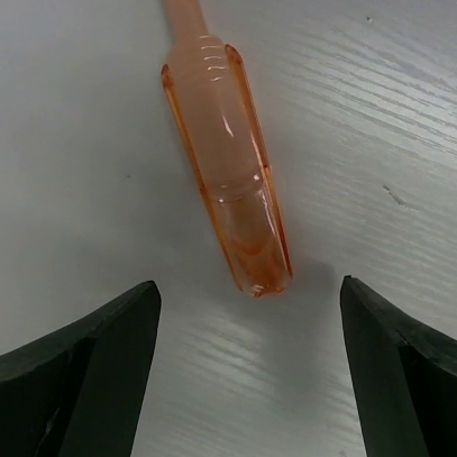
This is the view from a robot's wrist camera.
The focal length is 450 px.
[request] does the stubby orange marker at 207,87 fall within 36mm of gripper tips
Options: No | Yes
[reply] No
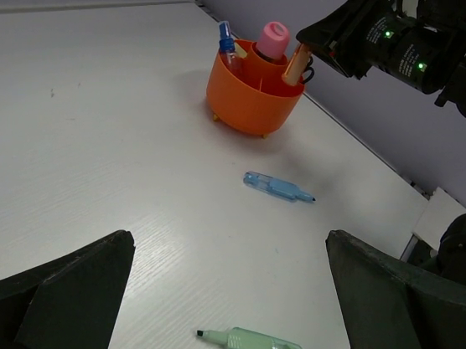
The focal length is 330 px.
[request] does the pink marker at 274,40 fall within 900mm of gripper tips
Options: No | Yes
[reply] Yes
